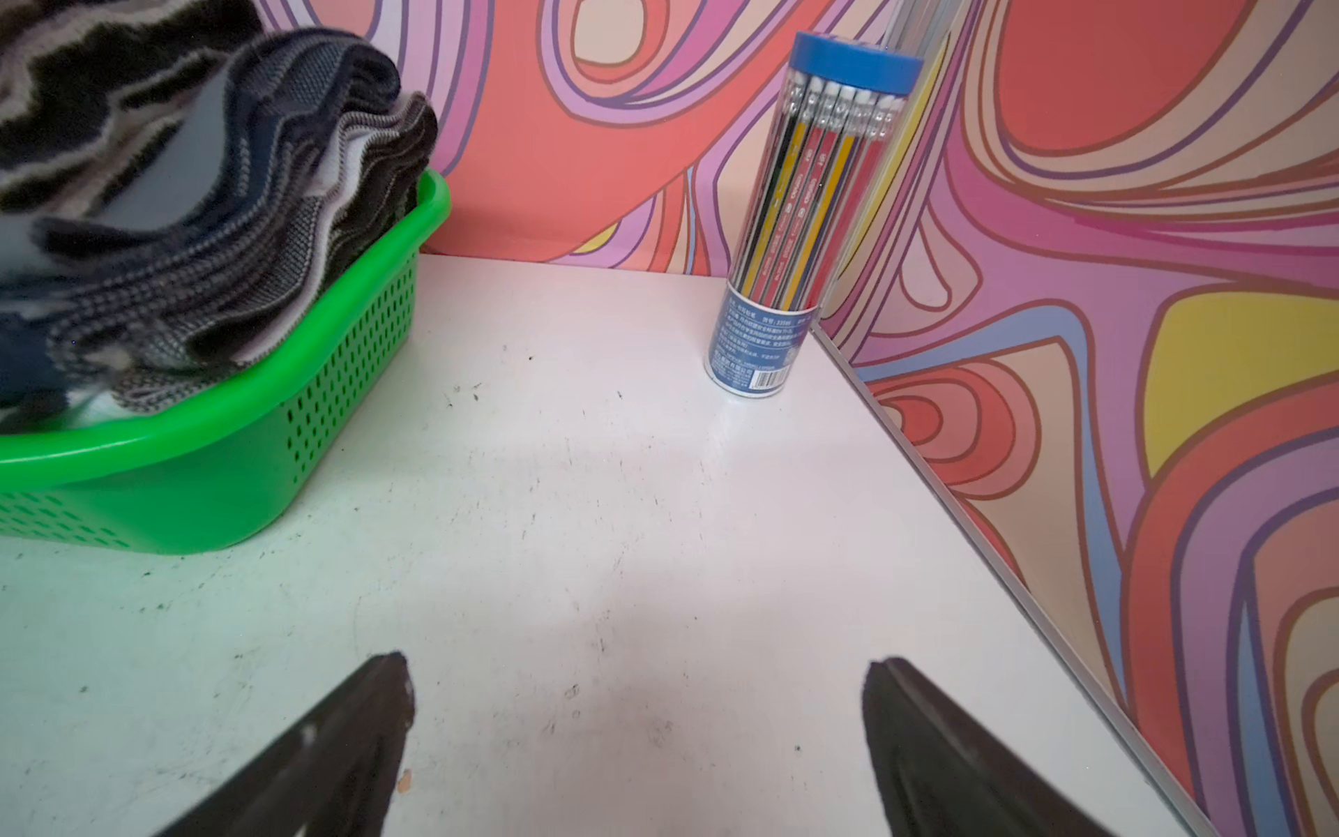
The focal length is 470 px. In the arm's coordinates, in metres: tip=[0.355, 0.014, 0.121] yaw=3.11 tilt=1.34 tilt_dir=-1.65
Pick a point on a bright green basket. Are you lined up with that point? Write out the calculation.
Bright green basket: at (178, 480)
Spot straight below the gripper: (592, 827)
Gap right in the picture ~ -0.158 m
Gap up in the picture ~ 0.069 m
Picture right, in the arm's axes = (cos(yaw), sin(yaw)) = (cos(3.11), sin(3.11)) = (-1.000, 0.032)
Picture up, in the arm's axes = (-sin(yaw), cos(yaw)) = (-0.032, -1.000)
Move = gap right * picture right + gap up * picture up = -0.158 * (-1.000, 0.032) + 0.069 * (-0.032, -1.000) = (0.156, -0.074) m
Goal = tip + move = (0.355, 0.014) + (0.156, -0.074) = (0.511, -0.060) m
Distance to move = sqrt(0.156**2 + (-0.074)**2) = 0.173 m
Lined up (within 0.02 m)? 0.173 >= 0.02, so no
